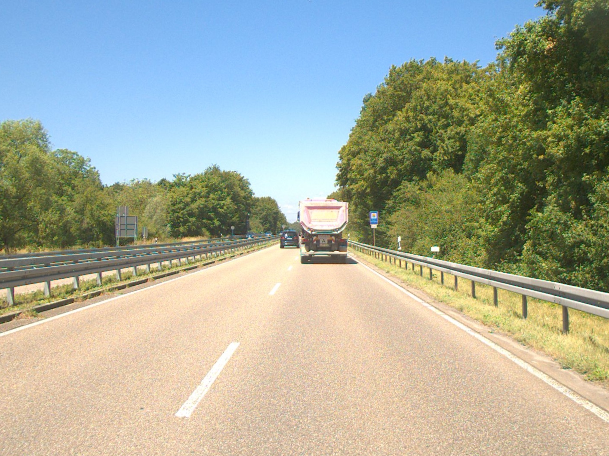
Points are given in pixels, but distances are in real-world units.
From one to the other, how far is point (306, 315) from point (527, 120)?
925 cm

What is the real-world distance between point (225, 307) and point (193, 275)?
456 inches

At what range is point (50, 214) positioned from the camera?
5814 centimetres

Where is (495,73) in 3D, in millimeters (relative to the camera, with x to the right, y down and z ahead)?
(6424, -4968, 23204)

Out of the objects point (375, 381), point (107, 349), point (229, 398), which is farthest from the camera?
point (107, 349)

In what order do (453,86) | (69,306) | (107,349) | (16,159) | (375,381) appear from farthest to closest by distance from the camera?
(16,159) > (453,86) > (69,306) > (107,349) > (375,381)

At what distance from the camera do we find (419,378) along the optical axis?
7.29m

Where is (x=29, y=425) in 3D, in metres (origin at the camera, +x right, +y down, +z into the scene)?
(-2.20, 1.51, 5.61)

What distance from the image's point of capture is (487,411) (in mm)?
5944

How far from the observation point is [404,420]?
5.73 m

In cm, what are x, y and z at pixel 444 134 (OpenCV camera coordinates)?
(954, -608, 4716)

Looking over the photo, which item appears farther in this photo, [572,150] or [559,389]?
[572,150]

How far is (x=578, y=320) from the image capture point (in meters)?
12.2

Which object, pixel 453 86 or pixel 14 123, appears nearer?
pixel 453 86

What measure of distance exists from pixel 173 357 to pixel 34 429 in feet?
10.5

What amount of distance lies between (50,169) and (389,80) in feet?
95.1

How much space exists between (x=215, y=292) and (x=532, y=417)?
1340 centimetres

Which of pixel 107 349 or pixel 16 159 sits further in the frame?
pixel 16 159

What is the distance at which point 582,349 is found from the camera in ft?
27.5

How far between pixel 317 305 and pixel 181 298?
12.0 feet

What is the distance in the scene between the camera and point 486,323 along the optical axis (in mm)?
11756

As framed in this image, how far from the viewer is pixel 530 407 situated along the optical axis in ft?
19.8

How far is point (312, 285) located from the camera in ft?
66.9
